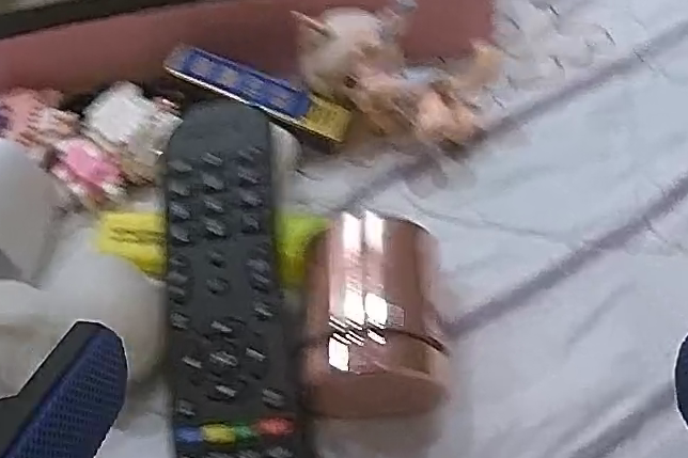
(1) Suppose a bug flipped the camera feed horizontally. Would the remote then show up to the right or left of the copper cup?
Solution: Right
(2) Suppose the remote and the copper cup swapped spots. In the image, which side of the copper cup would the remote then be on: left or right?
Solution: Right
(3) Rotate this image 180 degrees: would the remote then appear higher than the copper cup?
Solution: Yes
